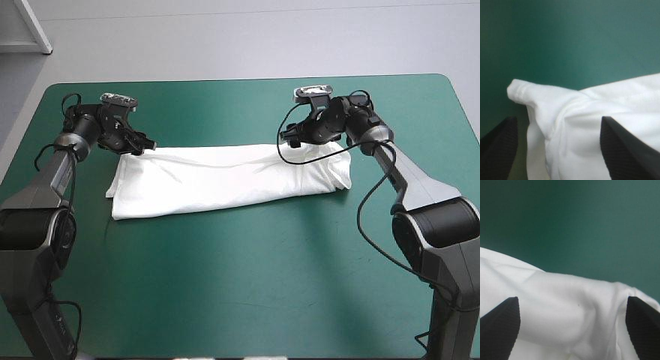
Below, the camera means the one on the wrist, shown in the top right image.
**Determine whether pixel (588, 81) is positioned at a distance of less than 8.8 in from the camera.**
Yes

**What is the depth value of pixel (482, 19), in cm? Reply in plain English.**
The camera is separated from pixel (482, 19) by 17.5 cm.

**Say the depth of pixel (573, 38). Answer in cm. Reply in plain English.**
Seen from the camera, pixel (573, 38) lies at a depth of 17.2 cm.

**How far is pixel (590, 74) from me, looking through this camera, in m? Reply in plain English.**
The distance between the lens and pixel (590, 74) is 0.171 m.

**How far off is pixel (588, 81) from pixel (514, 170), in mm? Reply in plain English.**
A string stretched from pixel (514, 170) to pixel (588, 81) would measure 106 mm.

